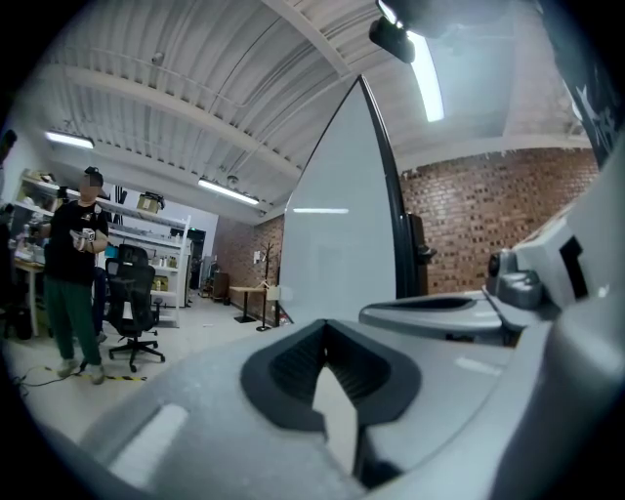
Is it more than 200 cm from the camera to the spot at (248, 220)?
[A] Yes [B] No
[A] Yes
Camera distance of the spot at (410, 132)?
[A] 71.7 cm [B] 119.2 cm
[B] 119.2 cm
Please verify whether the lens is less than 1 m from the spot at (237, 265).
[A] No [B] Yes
[A] No
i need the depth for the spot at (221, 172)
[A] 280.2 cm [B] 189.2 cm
[B] 189.2 cm
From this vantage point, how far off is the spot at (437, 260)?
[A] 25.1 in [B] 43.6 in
[B] 43.6 in
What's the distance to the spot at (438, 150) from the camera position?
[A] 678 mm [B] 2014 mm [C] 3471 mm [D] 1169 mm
[D] 1169 mm
